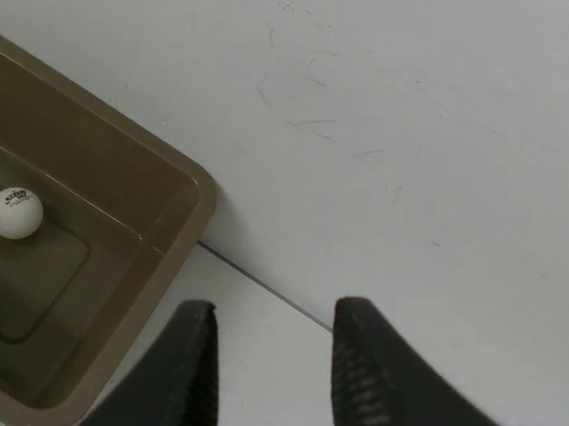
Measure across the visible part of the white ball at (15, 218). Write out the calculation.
Real size: about 3.9 cm
Endpoints: (15, 187), (15, 239)
Size in the image = 239 - 187 = 52 px
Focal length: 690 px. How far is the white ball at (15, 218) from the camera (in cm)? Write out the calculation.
Depth = focal length * real size / size in the image = 690 * 3.9 / 52 = 51.8 cm
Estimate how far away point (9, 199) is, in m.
0.51
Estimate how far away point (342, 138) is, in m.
0.44
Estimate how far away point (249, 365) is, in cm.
56.3
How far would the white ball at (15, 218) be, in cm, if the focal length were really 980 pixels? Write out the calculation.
Depth = focal length * real size / size in the image = 980 * 3.9 / 52 = 73.5 cm
